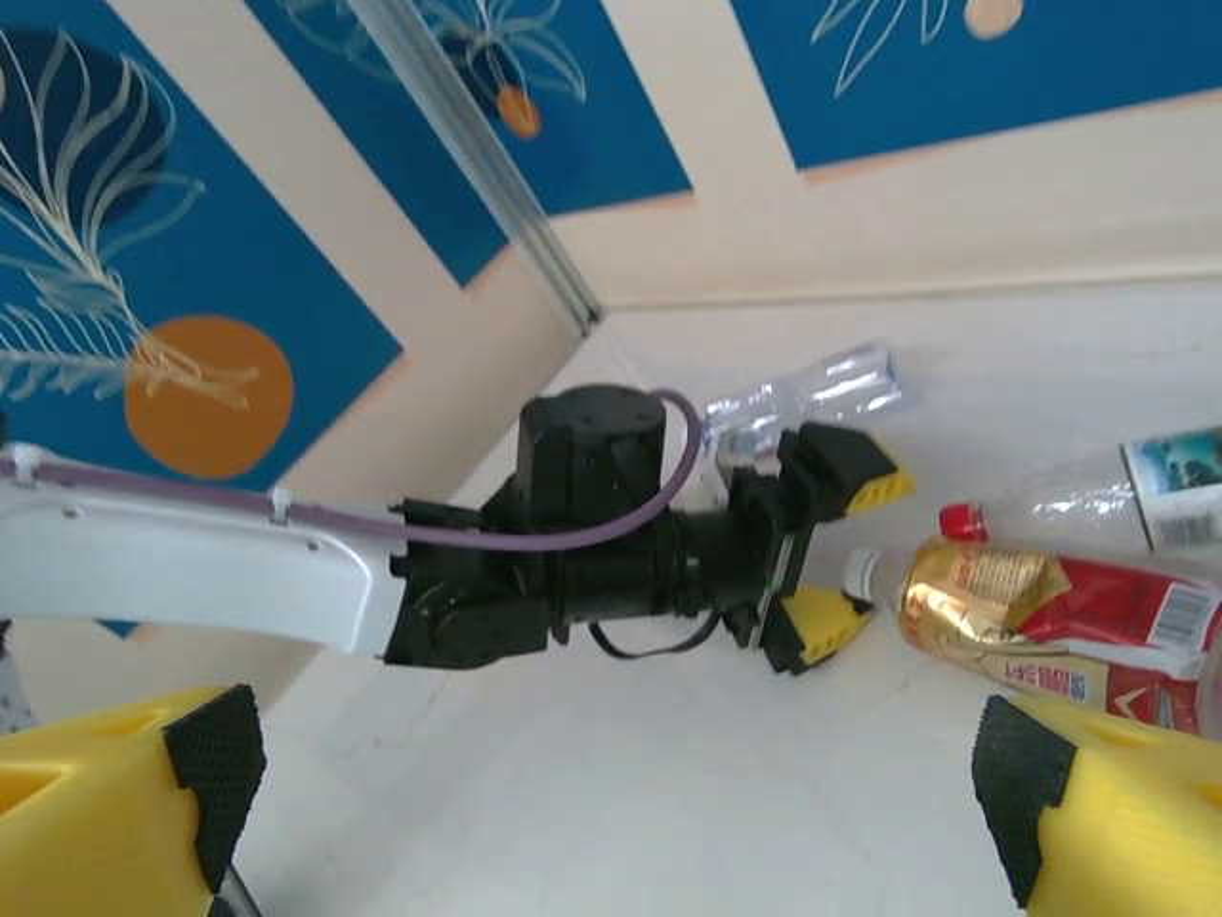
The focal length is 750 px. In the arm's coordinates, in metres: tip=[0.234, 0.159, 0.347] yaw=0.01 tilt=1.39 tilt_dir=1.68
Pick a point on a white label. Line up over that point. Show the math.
White label: pixel (1173, 469)
Where the gripper would land: below the image
Error right in the image ≈ 0.173 m
Error up in the image ≈ 0.238 m
Image right, in the arm's axes = (cos(yaw), sin(yaw)) = (cos(0.01), sin(0.01)) = (1.000, 0.010)
Image up, in the arm's axes = (-sin(yaw), cos(yaw)) = (-0.010, 1.000)
Move = error right × image right + error up × image up = 0.173 × (1.000, 0.010) + 0.238 × (-0.010, 1.000) = (0.171, 0.240) m
Goal = tip + move = (0.234, 0.159) + (0.171, 0.240) = (0.405, 0.399) m
Length of the move = √(0.171² + 0.240²) = 0.295 m
Lined up before moving (within 0.02 m)? 0.295 ≥ 0.02, so no
